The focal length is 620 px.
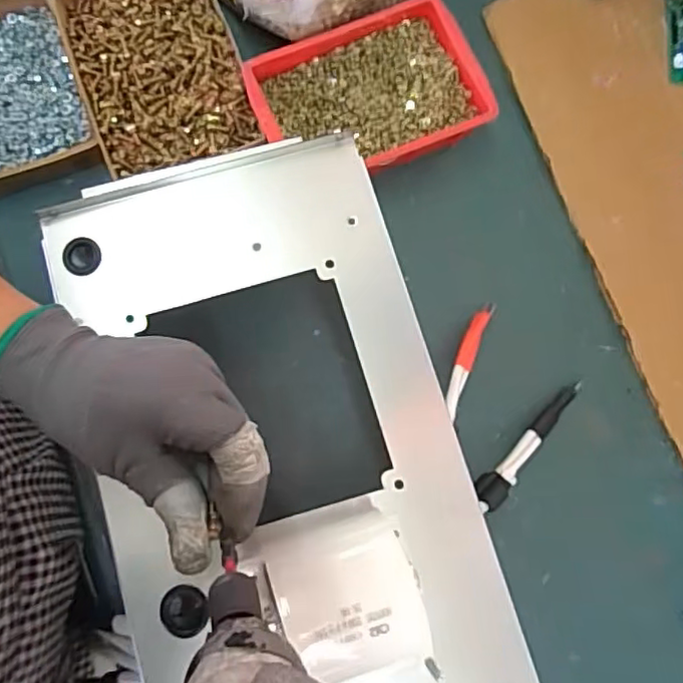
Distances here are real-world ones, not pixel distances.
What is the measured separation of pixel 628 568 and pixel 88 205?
1.745 feet

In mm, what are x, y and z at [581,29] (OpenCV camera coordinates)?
(234, -317, 641)

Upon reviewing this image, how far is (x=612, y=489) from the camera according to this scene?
1.955ft

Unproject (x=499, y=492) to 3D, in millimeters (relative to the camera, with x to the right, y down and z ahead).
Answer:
(121, 118, 543)

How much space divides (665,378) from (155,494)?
0.507 m

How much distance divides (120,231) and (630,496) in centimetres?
48.4

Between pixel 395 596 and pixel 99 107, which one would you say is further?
pixel 99 107

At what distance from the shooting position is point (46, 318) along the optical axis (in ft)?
0.957

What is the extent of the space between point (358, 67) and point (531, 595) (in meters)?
0.486

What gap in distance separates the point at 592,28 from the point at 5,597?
0.700m

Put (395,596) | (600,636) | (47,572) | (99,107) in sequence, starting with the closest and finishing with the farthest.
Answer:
1. (395,596)
2. (47,572)
3. (99,107)
4. (600,636)

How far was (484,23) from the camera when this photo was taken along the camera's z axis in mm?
631

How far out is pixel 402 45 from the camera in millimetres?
565

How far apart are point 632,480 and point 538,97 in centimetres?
36.2

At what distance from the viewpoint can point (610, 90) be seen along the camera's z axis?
2.107 feet

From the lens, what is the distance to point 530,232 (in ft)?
2.035

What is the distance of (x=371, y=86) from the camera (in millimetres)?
561

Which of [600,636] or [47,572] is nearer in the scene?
[47,572]

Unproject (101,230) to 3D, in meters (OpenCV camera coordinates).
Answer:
(-0.166, -0.077, 0.399)

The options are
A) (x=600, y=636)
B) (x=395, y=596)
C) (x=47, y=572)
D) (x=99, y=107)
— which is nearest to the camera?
(x=395, y=596)

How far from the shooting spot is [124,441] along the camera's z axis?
0.269 m

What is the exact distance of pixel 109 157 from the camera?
51.4 cm

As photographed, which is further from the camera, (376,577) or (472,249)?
(472,249)
